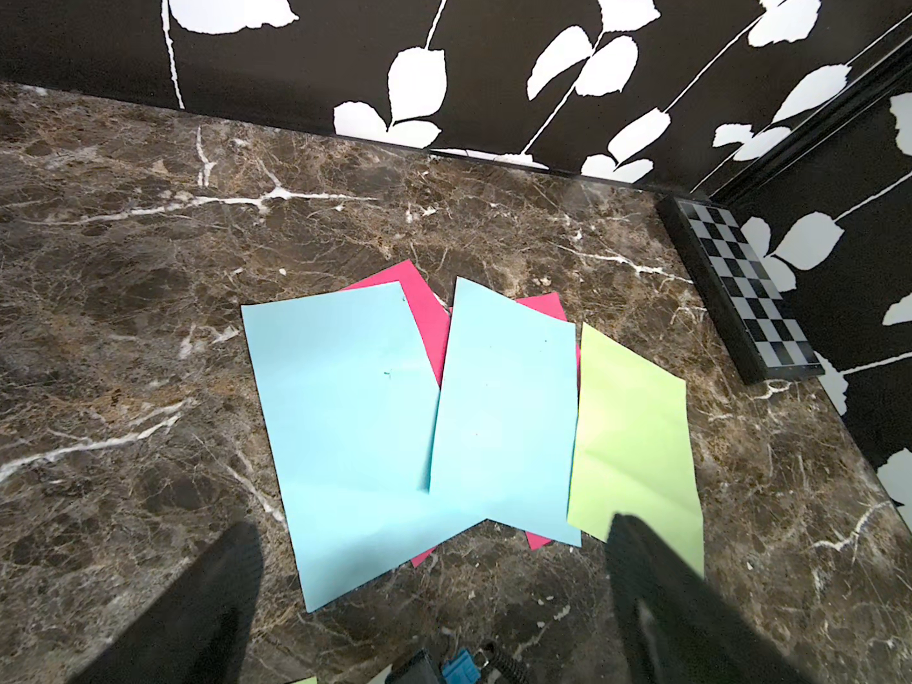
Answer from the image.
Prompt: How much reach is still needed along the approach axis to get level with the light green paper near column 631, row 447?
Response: 26.7 centimetres

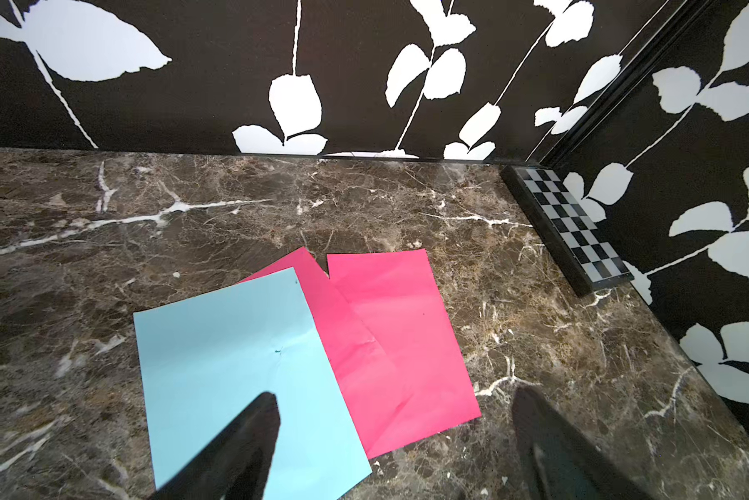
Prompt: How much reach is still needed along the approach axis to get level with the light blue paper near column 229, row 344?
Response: 14.0 centimetres

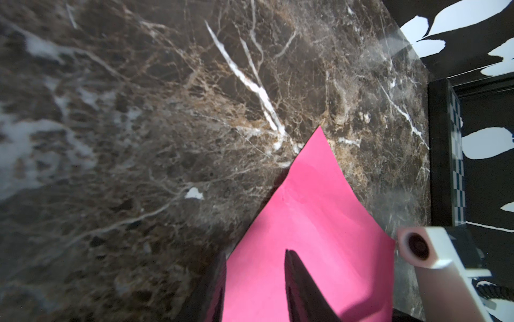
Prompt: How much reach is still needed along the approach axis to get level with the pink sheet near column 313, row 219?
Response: 3.7 centimetres

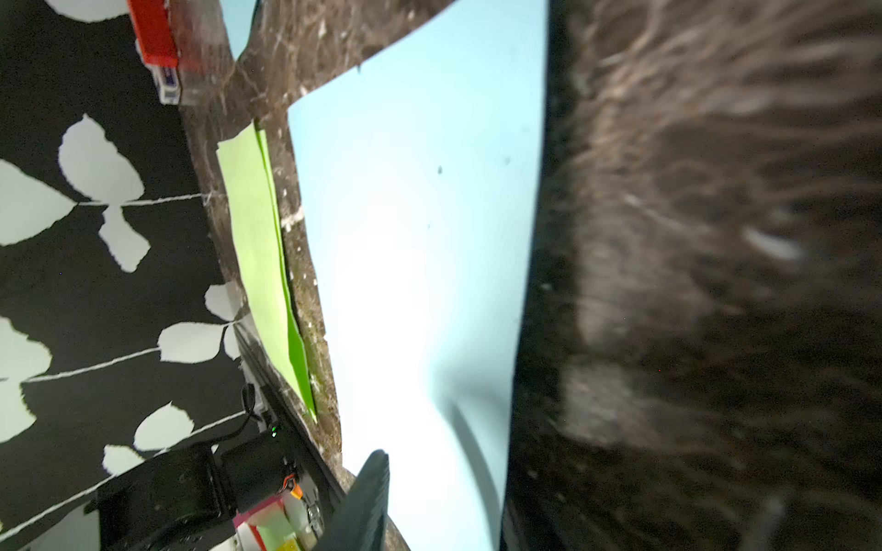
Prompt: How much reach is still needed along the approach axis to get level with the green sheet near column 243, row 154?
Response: 17.8 centimetres

